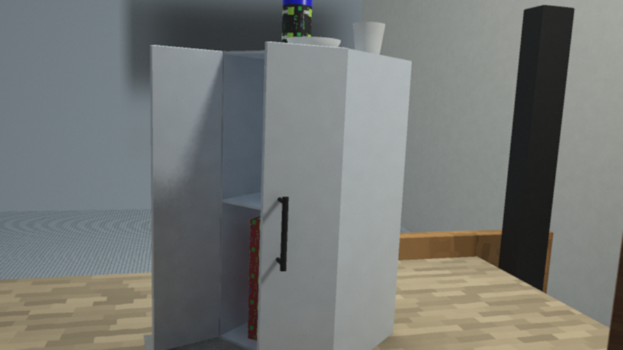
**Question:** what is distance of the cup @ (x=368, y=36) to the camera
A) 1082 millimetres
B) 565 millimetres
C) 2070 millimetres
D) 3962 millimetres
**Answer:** A

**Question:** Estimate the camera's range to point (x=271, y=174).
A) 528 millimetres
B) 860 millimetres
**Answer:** B

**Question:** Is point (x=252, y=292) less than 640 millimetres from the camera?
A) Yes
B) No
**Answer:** B

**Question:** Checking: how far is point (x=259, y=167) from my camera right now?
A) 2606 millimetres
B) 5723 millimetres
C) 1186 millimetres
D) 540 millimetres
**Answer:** C

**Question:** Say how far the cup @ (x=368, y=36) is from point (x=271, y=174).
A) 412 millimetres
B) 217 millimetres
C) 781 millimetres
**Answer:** A

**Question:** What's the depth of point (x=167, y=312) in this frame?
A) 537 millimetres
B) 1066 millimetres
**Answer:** B

